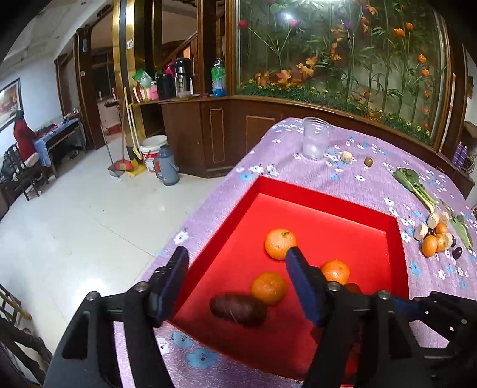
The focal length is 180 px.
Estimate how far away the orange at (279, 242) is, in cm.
19.1
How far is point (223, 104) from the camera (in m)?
1.298
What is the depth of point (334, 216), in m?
0.252
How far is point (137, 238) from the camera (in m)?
1.157
